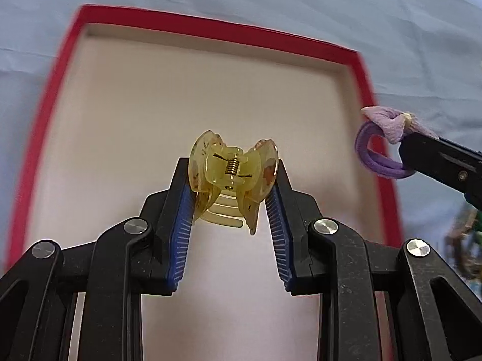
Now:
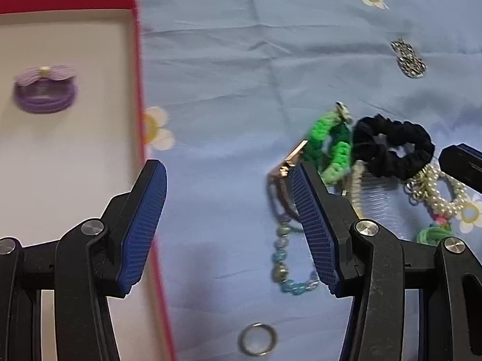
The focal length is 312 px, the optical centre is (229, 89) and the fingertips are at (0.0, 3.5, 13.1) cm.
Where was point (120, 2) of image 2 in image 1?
[341, 56]
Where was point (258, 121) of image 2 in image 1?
[439, 191]
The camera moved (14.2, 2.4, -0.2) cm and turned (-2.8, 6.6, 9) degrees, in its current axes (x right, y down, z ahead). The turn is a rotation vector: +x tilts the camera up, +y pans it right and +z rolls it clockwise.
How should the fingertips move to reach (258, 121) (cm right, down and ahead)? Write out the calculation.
Match in image 1: (439, 191)
Lens distortion: too large to triangulate
Depth: about 23.8 cm
Right of the camera = (x - centre x) * depth / focal length = (258 - 229) * 23.8 / 312 = 2.2 cm
Down from the camera = (y - centre y) * depth / focal length = (121 - 89) * 23.8 / 312 = 2.4 cm
From the fingertips = (right, down, depth) - fingertips = (2.2, 2.4, 23.8) - (0.0, 3.5, 13.1) = (2.2, -1.1, 10.7) cm
If I closed now, would that point be between the fingertips? no
